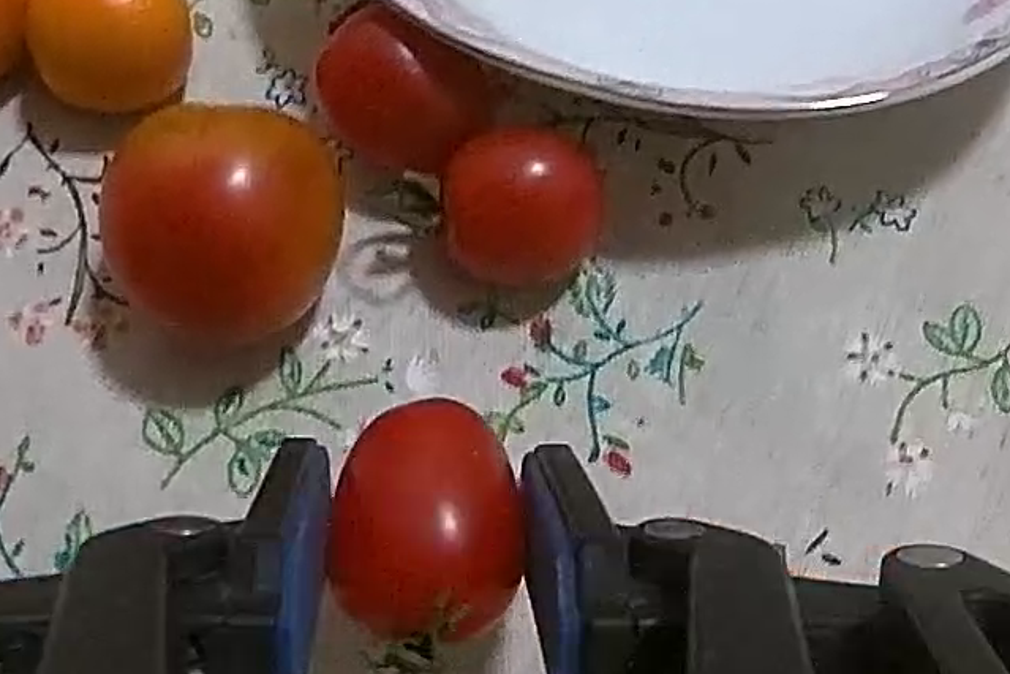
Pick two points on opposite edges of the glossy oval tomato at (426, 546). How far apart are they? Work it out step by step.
Real size ≈ 2.9 cm
Edge pixels: (426, 399), (426, 643)
Apparent size = 643 − 399 = 244 px
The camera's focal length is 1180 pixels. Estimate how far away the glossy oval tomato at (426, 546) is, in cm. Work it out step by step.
Distance from the camera = focal length × real size ÷ apparent size = 1180 × 2.9 ÷ 244 = 14.0 cm
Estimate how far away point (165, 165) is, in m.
0.191
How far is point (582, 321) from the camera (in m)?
0.210
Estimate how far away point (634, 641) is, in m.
0.097
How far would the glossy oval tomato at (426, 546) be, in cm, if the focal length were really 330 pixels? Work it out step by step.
Distance from the camera = focal length × real size ÷ apparent size = 330 × 2.9 ÷ 244 = 3.9 cm
